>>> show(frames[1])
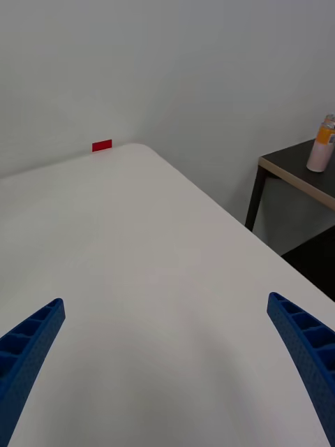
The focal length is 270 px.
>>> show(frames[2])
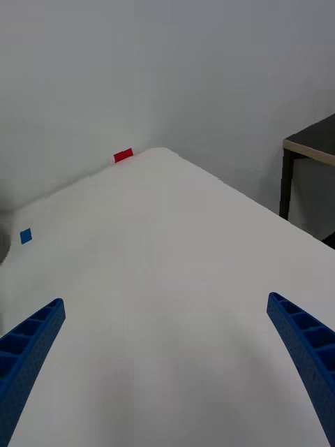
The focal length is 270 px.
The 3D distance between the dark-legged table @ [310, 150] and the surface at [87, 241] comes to 0.676 m.
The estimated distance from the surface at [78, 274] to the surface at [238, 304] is 0.217 m.
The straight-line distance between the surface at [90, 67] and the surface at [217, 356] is 0.494 m.
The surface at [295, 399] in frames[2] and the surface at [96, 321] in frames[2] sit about 0.213 m from each other.
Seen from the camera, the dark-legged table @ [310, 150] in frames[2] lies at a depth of 0.771 m.
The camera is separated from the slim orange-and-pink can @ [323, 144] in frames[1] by 0.693 m.
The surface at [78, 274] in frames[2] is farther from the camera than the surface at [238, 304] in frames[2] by 0.083 m.
